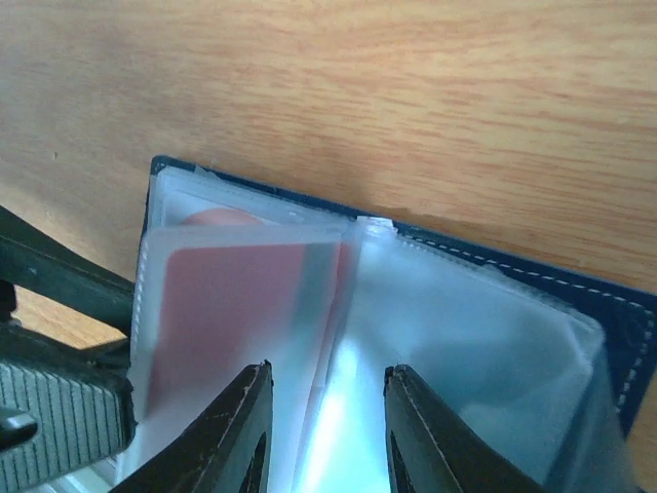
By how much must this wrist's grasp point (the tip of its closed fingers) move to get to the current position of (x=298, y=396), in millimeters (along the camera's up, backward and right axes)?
(-13, -28, -9)

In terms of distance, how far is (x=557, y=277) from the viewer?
92 millimetres

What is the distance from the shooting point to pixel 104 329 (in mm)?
185

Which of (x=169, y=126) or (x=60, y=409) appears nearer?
(x=60, y=409)

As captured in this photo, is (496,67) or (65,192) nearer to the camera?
(496,67)

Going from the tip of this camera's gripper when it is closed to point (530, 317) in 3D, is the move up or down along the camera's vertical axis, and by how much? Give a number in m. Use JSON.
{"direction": "up", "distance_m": 0.017}

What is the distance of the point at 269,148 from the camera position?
131 millimetres

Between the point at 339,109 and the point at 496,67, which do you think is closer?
the point at 496,67

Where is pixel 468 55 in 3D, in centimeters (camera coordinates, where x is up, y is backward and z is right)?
(4.6, -9.9, 3.5)

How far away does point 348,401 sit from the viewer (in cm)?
11.9

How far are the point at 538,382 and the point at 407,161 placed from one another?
0.062m

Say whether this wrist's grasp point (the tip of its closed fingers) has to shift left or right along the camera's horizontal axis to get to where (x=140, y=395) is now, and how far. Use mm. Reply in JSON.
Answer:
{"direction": "left", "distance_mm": 44}

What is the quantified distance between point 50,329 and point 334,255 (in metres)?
0.179

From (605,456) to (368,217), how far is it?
7.7cm

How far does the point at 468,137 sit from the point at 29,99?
213 mm

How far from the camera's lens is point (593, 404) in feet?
0.284

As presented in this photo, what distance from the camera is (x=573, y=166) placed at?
9.0cm

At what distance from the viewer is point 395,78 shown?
108 mm

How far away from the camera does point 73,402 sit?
2.65 inches

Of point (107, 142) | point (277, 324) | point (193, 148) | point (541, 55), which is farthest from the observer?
point (107, 142)

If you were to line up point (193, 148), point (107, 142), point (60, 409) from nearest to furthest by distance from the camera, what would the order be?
point (60, 409), point (193, 148), point (107, 142)

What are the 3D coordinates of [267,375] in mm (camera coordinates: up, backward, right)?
(-30, -92, -13)

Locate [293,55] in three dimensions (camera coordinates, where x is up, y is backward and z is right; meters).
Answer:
(0.058, -0.123, -0.010)

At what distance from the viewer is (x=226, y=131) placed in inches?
5.47

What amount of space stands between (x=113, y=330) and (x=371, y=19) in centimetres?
16.4

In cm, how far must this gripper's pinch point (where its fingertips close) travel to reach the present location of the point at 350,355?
2.3

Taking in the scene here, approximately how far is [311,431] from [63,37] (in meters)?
0.198
